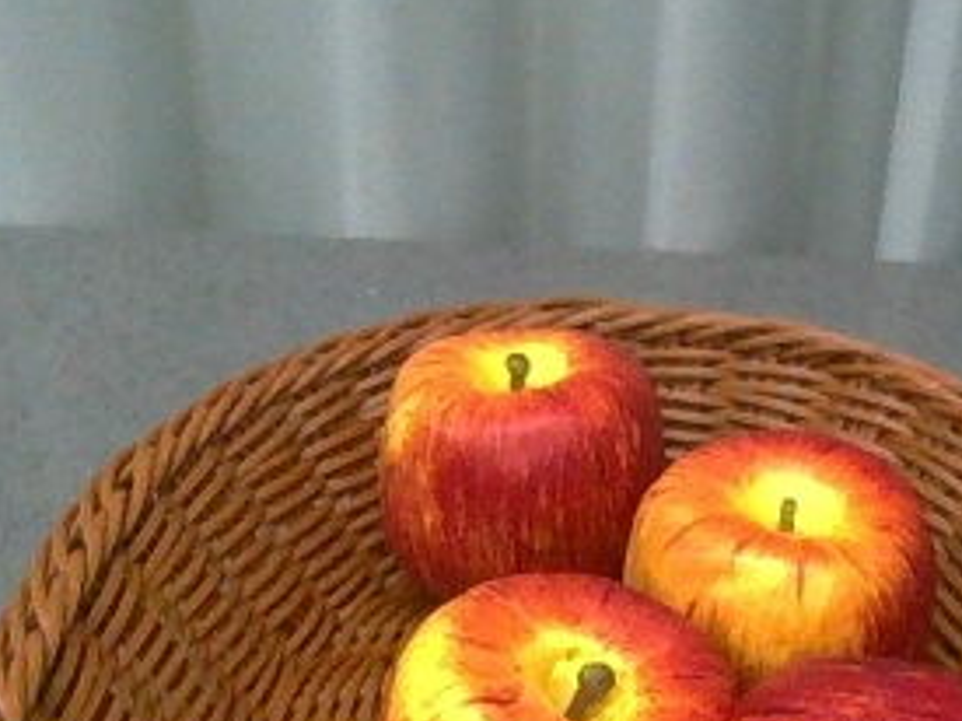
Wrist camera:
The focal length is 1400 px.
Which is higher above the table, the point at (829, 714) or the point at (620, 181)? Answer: point at (829, 714)
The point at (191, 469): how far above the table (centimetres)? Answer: 5.9
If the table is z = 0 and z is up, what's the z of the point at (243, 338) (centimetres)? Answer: 0.0
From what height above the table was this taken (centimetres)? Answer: 22.5
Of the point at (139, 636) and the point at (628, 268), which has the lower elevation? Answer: point at (628, 268)
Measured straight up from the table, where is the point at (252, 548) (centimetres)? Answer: 3.9
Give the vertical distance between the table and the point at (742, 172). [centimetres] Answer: 3.2
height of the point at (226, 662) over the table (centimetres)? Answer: 2.7
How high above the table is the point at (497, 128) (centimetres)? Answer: 4.4
